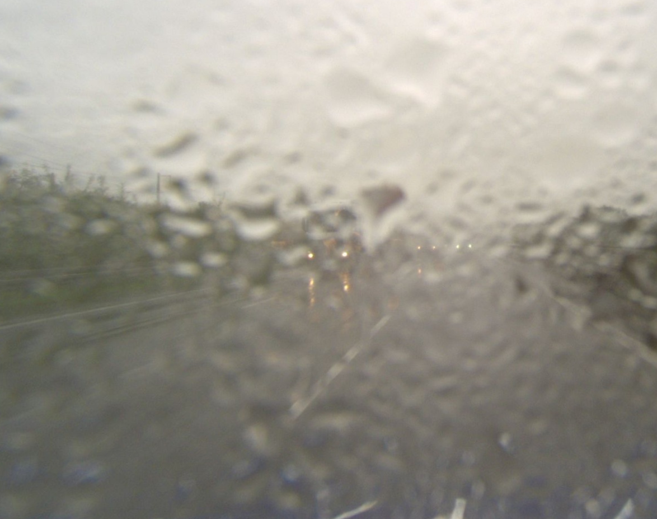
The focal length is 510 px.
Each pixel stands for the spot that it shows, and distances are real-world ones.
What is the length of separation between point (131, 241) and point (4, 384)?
22872 millimetres

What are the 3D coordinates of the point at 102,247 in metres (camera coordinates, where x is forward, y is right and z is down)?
(25.55, -9.12, -0.57)

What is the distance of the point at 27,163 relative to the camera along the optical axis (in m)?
29.3

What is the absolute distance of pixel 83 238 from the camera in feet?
85.1

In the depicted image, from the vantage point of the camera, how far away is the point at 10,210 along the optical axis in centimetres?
2557

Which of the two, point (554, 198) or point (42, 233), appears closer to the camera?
point (554, 198)

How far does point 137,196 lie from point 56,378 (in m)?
30.9

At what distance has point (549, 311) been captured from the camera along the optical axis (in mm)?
10438

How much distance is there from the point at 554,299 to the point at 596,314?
2.55 meters

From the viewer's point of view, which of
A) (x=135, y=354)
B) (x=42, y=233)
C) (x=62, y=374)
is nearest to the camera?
(x=62, y=374)

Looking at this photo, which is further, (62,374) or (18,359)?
(18,359)

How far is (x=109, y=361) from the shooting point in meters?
8.27

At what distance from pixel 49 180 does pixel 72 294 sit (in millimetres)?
14288

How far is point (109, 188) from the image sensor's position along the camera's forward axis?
111 ft

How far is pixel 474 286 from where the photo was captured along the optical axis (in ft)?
10.8

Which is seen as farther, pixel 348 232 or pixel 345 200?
pixel 345 200

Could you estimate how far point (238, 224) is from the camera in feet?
155

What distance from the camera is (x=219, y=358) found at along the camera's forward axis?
8121mm

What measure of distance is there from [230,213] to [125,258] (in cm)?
2251

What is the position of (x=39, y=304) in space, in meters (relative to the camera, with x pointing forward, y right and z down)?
(16.80, -7.49, 1.20)

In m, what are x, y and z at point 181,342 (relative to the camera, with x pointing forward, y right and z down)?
(9.41, -2.20, 1.35)

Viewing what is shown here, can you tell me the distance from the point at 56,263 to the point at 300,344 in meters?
17.2

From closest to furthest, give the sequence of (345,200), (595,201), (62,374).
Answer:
(595,201)
(62,374)
(345,200)
